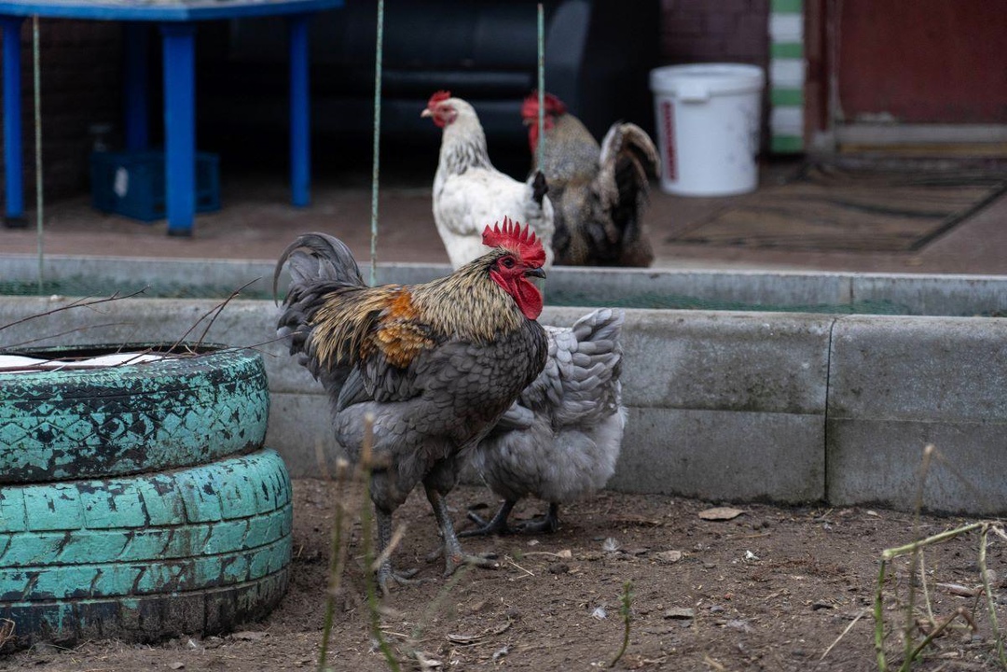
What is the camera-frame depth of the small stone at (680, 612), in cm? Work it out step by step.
Opposite edges: (664, 613), (694, 613)
Physical size across the line of sight ≈ 9.5 cm
Apparent size = 694 - 664 = 30 px
Focal length ≈ 1210 px
Depth = focal length * physical size / apparent size = 1210 * 9.5 / 30 = 383.2 cm
